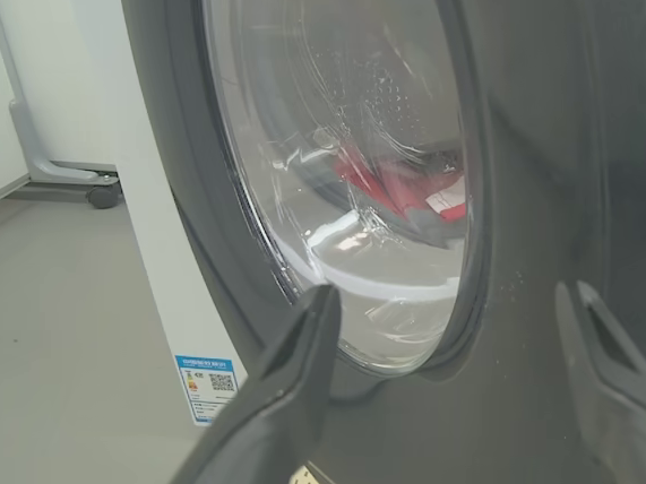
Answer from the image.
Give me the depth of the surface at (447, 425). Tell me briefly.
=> About 19.8 cm.
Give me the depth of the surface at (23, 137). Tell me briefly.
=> About 103.8 cm.
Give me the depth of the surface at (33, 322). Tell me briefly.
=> About 84.3 cm.
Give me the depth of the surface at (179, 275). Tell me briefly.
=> About 53.9 cm.
